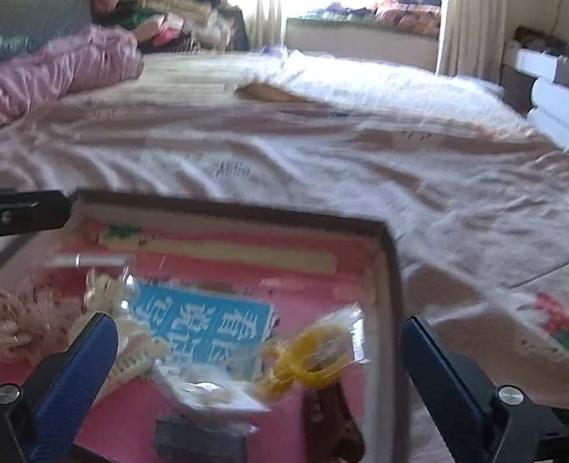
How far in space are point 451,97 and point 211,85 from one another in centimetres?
73.5

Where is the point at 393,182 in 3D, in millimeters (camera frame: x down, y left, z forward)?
(-59, -134, 425)

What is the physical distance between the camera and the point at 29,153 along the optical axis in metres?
0.487

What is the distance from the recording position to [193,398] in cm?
14.7

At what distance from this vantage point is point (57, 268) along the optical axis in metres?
0.238

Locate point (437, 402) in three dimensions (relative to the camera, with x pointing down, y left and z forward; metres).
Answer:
(0.046, -0.042, 0.084)

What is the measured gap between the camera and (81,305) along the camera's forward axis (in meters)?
0.210

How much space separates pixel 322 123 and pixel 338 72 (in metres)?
0.739

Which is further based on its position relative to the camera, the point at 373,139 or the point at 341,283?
the point at 373,139

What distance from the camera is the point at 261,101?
79.0 centimetres

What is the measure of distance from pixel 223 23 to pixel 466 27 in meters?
1.739

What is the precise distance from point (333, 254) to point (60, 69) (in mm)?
1030

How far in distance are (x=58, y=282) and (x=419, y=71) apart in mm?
1656

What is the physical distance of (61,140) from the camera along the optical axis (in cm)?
54.7

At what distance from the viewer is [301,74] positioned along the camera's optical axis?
1.096 metres

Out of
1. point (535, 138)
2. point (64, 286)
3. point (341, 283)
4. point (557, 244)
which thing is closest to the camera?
point (64, 286)

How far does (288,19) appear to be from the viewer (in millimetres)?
2470

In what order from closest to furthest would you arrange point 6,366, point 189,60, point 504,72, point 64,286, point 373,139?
point 6,366
point 64,286
point 373,139
point 189,60
point 504,72

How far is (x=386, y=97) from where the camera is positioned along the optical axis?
876 mm

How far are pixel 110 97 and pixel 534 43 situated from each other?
8.841 ft

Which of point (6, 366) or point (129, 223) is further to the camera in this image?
point (129, 223)

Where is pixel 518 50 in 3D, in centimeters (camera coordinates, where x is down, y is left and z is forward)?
(-122.8, -165.7, 187.9)

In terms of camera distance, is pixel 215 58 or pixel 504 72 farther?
pixel 504 72
